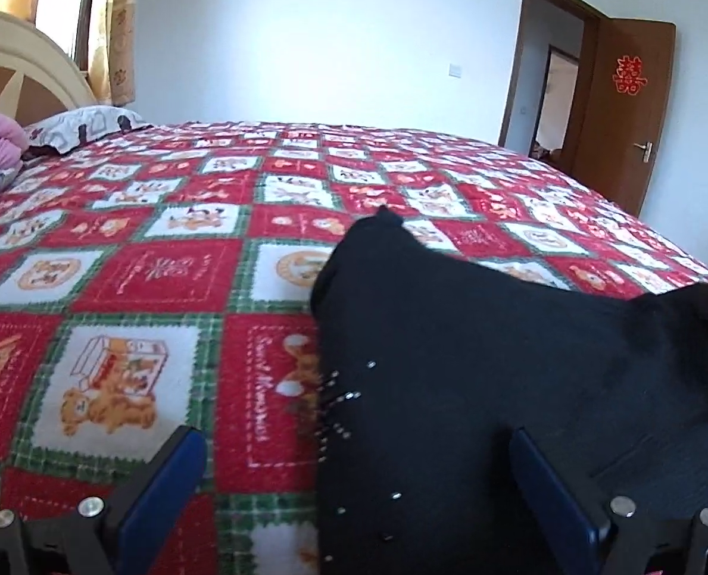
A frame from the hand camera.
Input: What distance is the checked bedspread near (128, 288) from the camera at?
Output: 7.4 inches
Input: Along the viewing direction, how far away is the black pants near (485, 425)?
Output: 4.4 inches
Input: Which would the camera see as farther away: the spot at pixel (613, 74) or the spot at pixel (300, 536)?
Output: the spot at pixel (613, 74)
